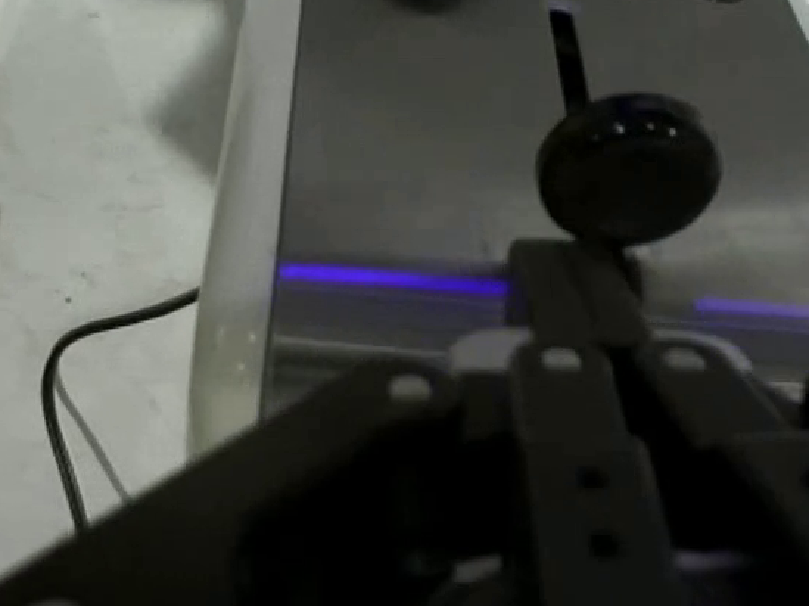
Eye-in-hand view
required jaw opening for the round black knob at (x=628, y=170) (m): 0.032
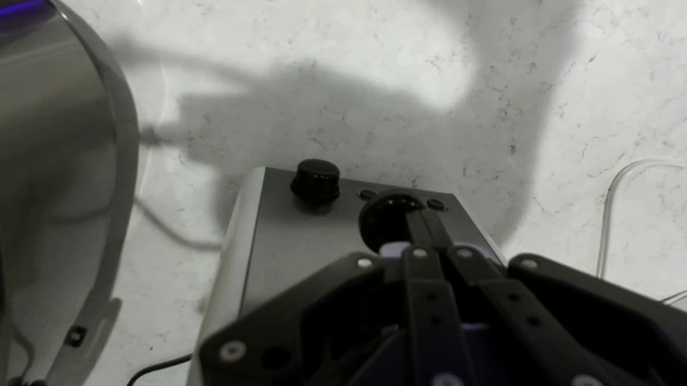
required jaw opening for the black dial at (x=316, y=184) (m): 0.030
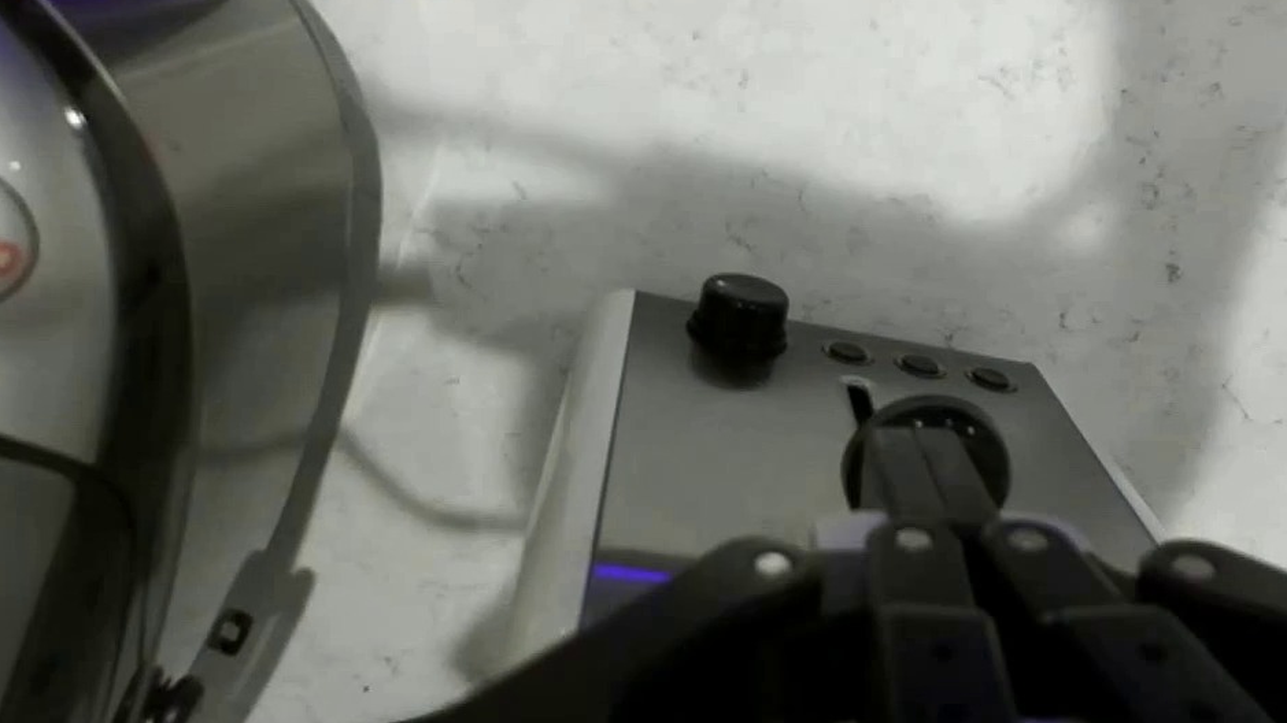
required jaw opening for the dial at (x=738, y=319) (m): 0.026
